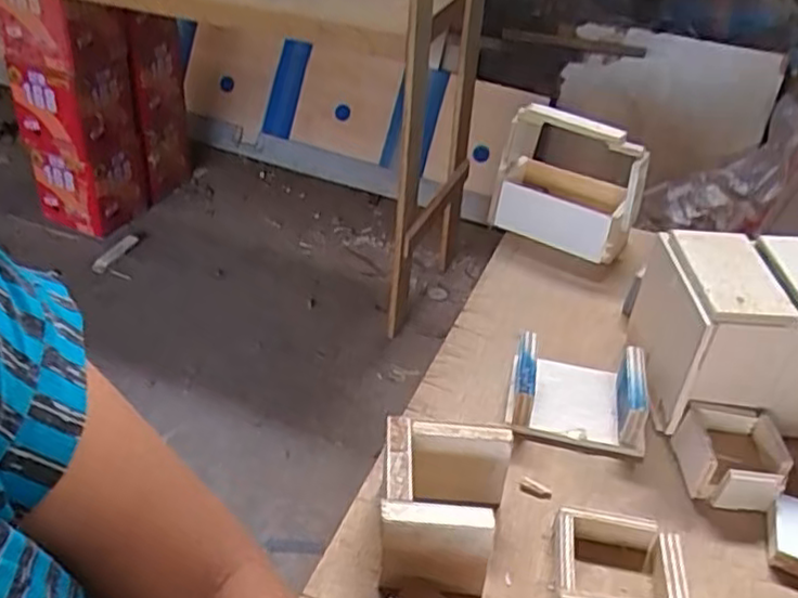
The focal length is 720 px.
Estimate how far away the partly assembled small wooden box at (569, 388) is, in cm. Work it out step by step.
Endpoints: (509, 385), (649, 403)
Physical size ≈ 12.8 cm
Apparent size = √((649 - 509)² + (403 - 385)²) = 141 px
Distance = focal length × physical size / apparent size = 720 × 12.8 / 141 = 65.4 cm
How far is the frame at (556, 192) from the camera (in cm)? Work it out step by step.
Endpoints: (500, 161), (640, 205)
Physical size ≈ 17.9 cm
Apparent size = √((640 - 500)² + (205 - 161)²) = 147 px
Distance = focal length × physical size / apparent size = 720 × 17.9 / 147 = 87.7 cm
